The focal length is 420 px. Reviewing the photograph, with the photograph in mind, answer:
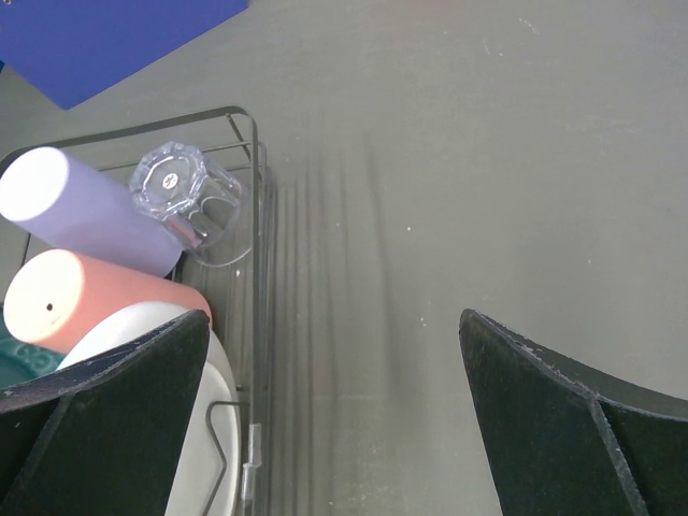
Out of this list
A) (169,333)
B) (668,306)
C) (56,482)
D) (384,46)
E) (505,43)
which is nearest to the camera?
(56,482)

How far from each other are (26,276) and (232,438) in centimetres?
17.3

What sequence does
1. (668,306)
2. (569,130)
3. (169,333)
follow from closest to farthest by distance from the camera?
(169,333), (668,306), (569,130)

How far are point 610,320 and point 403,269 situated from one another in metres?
0.164

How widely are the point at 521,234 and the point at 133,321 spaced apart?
0.300 m

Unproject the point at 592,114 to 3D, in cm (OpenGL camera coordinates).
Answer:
(22.6, 13.4, -37.9)

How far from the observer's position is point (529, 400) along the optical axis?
9.6 centimetres

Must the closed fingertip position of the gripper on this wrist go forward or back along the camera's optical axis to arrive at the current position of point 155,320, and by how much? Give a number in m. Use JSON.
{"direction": "forward", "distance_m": 0.086}

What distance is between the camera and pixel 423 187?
1.292ft

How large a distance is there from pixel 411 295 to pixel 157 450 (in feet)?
0.905

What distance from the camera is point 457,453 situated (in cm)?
31.2

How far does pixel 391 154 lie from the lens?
0.414 metres

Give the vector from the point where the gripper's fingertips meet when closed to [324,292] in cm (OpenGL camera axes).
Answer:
(-1.4, -0.8, -23.1)

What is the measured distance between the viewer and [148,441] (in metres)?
0.102

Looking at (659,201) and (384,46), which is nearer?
(659,201)

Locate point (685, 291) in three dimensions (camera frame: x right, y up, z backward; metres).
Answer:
(0.257, -0.023, -0.313)

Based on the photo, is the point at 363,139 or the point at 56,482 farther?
the point at 363,139

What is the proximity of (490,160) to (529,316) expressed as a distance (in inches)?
5.80

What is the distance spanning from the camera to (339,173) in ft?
1.380

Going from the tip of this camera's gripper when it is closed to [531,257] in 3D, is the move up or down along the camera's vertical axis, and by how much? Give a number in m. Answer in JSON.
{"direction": "up", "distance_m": 0.024}

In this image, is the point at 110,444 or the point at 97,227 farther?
the point at 97,227

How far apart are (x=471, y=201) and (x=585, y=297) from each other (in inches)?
4.79

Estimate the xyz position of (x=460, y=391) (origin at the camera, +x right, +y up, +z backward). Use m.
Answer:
(0.091, -0.101, -0.326)

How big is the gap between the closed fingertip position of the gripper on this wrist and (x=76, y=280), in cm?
19.1

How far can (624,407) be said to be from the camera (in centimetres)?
6.7

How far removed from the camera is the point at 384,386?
0.341 meters

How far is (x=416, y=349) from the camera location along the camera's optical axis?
1.130ft
